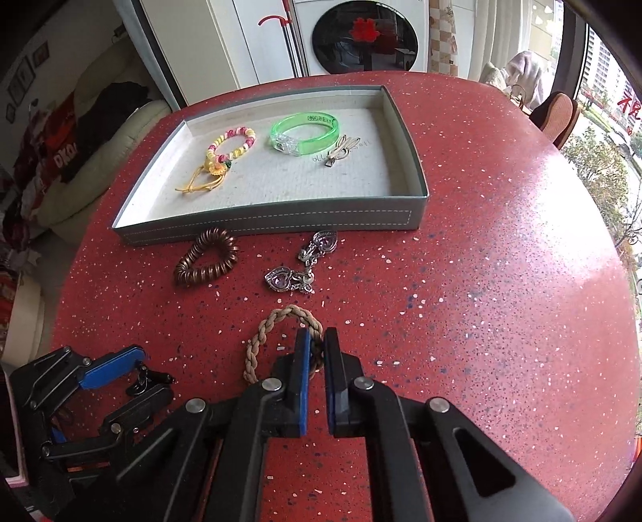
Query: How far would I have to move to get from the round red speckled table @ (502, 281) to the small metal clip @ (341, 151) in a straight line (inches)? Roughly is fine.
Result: 7 inches
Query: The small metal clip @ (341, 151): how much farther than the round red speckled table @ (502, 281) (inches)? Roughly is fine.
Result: 3 inches
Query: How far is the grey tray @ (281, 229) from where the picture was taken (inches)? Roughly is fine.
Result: 7 inches
